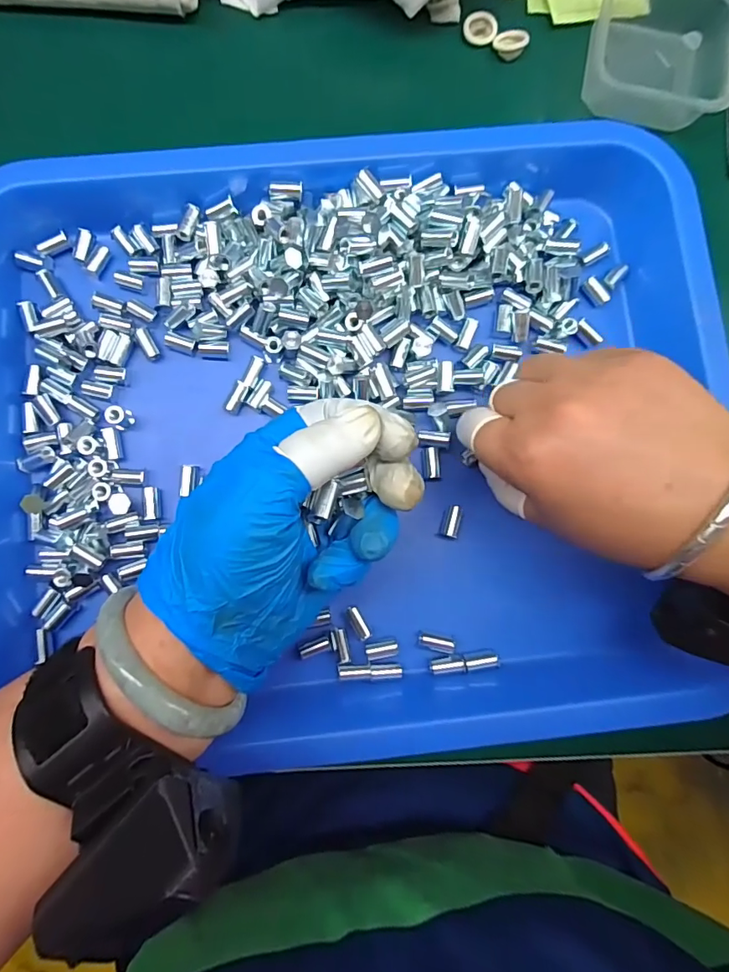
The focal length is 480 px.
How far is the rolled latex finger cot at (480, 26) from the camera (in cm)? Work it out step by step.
Edge pixels: (479, 10), (480, 47)
Physical span: about 2.3 cm
Span in pixels = sqrt((480 - 479)^2 + (47 - 10)^2) = 37 px
Depth = focal length * physical span / span in pixels = 480 * 2.3 / 37 = 29.8 cm
